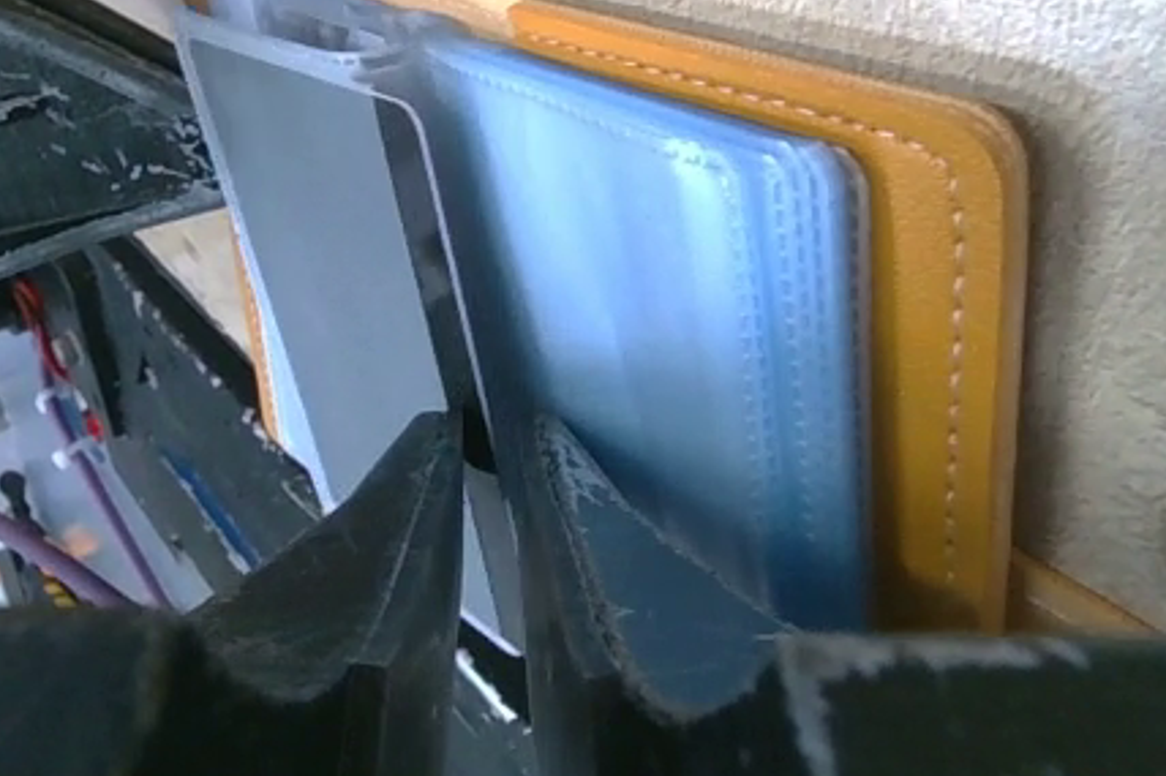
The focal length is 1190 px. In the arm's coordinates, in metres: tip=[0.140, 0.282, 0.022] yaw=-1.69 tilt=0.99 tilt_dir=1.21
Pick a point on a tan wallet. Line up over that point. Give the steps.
Tan wallet: pixel (933, 142)
Spot straight below the gripper: (504, 440)
Offset right in the picture ≈ 0.044 m
Offset up in the picture ≈ 0.062 m
Picture right, in the arm's axes = (cos(yaw), sin(yaw)) = (cos(-1.69), sin(-1.69)) = (-0.119, -0.993)
Picture up, in the arm's axes = (-sin(yaw), cos(yaw)) = (0.993, -0.119)
Move = offset right · picture right + offset up · picture up = 0.044 · (-0.119, -0.993) + 0.062 · (0.993, -0.119) = (0.056, -0.051) m
New position = tip + move = (0.140, 0.282) + (0.056, -0.051) = (0.196, 0.231) m
Distance to move = √(0.056² + (-0.051)²) = 0.076 m
Lined up to begin with (within 0.02 m)? 0.076 ≥ 0.02, so no
